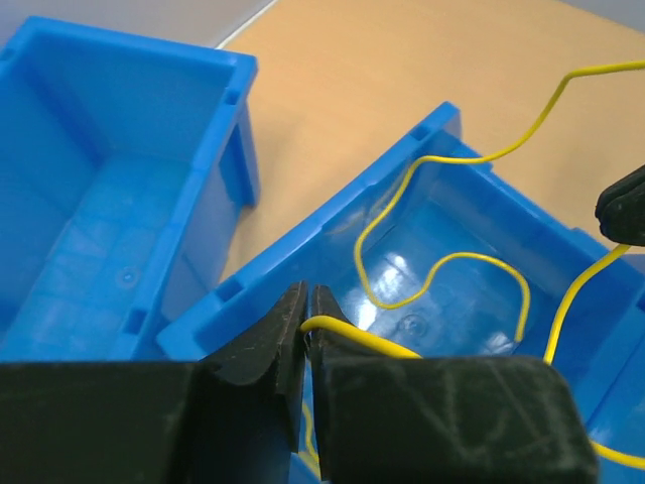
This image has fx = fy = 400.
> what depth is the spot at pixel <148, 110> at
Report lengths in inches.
11.1
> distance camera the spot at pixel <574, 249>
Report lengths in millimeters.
259
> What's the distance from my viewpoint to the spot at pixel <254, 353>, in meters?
0.082
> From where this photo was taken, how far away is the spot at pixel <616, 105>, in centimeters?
39.4
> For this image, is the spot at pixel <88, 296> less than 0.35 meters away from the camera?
yes
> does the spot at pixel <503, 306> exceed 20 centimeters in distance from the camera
yes
